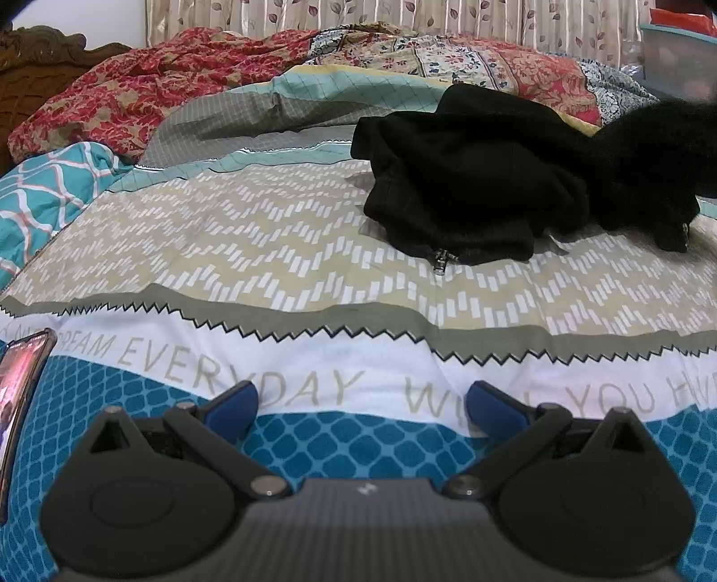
Please report the distance between the lens and the point at 370,52.
Answer: about 24.5 in
distance the point at 214,47 and the point at 356,32
Answer: about 17.1 in
In this image, which is closer: the point at 142,302 or the point at 508,391?
Answer: the point at 508,391
the point at 356,32 further than 10 in from cam
(yes/no)
Answer: yes
Guess how far the point at 164,383 is from the lens.
Answer: about 5.2 in
